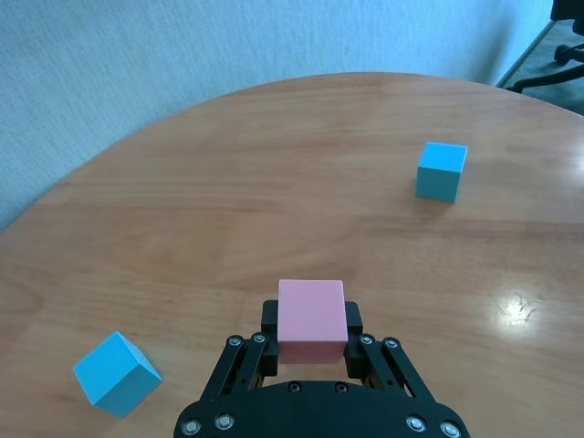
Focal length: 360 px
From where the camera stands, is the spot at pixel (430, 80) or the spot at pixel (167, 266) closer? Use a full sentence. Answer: From the camera's viewpoint, the closer of the spot at pixel (430, 80) and the spot at pixel (167, 266) is the spot at pixel (167, 266).
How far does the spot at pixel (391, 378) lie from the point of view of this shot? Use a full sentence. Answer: From the viewpoint of this photo, the spot at pixel (391, 378) is 120 millimetres away.
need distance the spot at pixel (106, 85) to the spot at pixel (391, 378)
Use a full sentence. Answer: Between the spot at pixel (106, 85) and the spot at pixel (391, 378), the distance is 421 millimetres.
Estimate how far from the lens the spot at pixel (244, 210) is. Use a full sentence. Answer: The spot at pixel (244, 210) lies at roughly 309 millimetres from the camera.
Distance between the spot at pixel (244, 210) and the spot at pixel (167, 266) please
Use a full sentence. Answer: distance from the spot at pixel (244, 210) to the spot at pixel (167, 266) is roughly 78 millimetres
